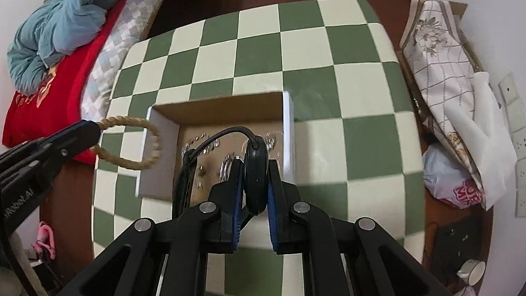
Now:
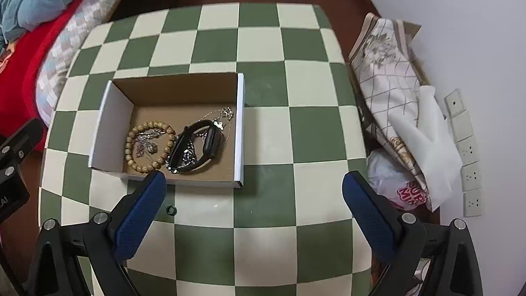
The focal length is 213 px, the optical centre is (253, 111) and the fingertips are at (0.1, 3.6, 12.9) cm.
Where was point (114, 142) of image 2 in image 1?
[162, 166]
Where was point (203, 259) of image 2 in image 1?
[252, 276]
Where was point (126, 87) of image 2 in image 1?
[170, 112]
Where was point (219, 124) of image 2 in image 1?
[268, 144]
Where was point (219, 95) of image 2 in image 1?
[265, 113]
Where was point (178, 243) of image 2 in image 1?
[229, 262]
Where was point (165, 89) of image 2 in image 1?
[210, 110]
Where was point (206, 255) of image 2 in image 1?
[256, 273]
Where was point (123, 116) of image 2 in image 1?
[170, 139]
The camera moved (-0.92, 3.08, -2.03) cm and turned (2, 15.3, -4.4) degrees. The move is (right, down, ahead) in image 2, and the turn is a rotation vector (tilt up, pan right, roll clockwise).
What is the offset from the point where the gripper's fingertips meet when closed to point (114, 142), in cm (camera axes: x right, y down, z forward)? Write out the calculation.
Match in image 1: (162, 166)
Lens distortion: too large to triangulate
Depth ≈ 24.5 cm
Right of the camera ≈ -19.1 cm
Down from the camera ≈ 4.2 cm
Offset = (right, down, depth) − fingertips = (-19.1, 4.2, 24.5) − (0.1, 3.6, 12.9) = (-19.2, 0.6, 11.6) cm
Between the fingers? no
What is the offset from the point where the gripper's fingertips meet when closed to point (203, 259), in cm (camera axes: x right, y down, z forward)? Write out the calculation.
Match in image 1: (252, 276)
Lens distortion: too large to triangulate
Depth ≈ 21.4 cm
Right of the camera ≈ -6.4 cm
Down from the camera ≈ 18.5 cm
Offset = (right, down, depth) − fingertips = (-6.4, 18.5, 21.4) − (0.1, 3.6, 12.9) = (-6.5, 14.9, 8.5) cm
Between the fingers? no
